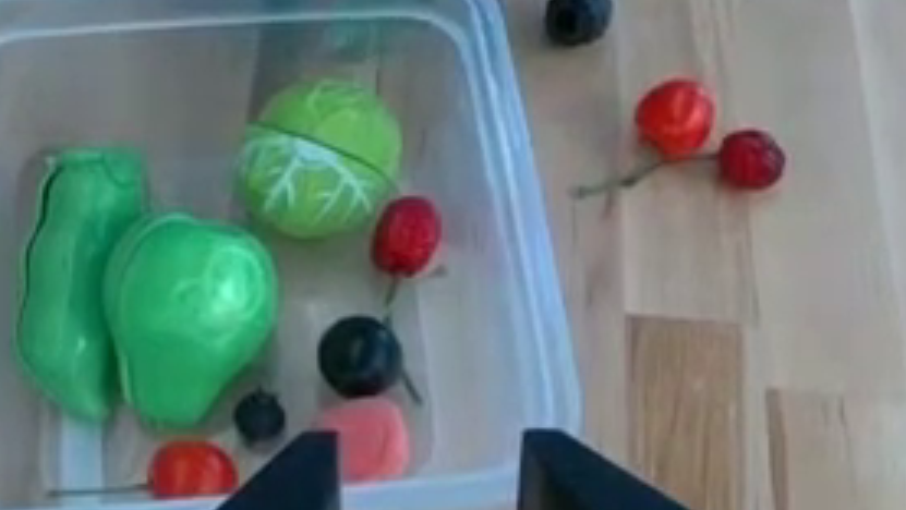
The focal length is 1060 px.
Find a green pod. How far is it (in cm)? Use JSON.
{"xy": [96, 191], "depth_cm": 32.6}
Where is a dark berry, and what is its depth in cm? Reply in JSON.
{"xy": [580, 8], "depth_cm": 38.4}
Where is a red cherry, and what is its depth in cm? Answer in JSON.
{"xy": [750, 155], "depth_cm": 36.2}
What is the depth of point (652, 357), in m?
0.341
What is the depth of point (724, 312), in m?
0.349
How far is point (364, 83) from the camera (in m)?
0.381
